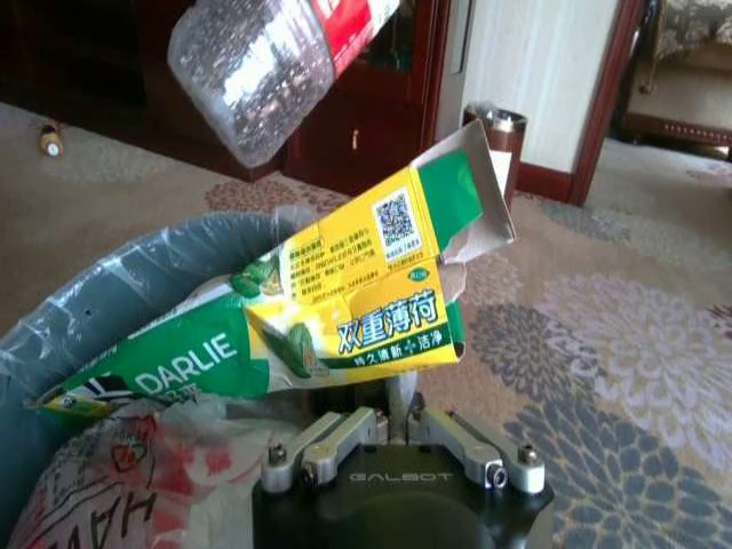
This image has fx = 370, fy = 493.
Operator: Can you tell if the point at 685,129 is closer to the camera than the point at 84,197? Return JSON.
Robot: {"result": false}
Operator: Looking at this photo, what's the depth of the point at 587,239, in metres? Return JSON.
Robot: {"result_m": 1.31}
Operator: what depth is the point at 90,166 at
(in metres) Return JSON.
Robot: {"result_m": 1.34}
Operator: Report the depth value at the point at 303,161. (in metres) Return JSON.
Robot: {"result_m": 1.43}
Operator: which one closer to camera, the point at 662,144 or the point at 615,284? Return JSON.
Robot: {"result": "point at 615,284"}
